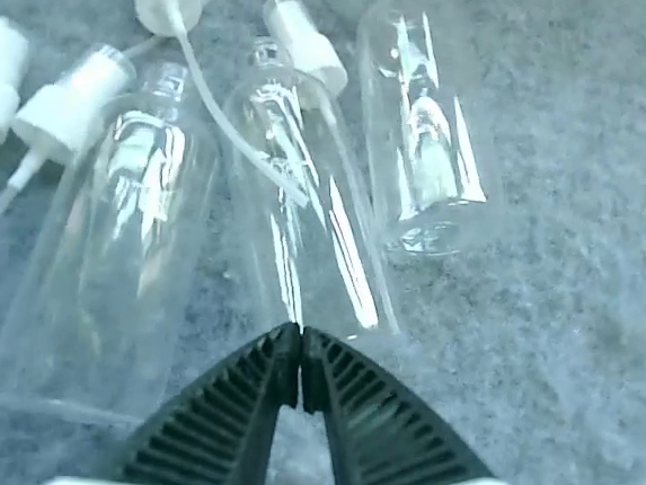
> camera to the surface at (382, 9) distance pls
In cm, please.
22.2 centimeters
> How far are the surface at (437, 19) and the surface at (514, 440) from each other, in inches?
6.8 inches
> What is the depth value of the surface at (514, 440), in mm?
160 millimeters
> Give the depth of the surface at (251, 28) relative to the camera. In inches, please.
8.3 inches
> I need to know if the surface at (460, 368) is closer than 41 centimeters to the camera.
yes
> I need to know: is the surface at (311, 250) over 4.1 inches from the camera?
yes
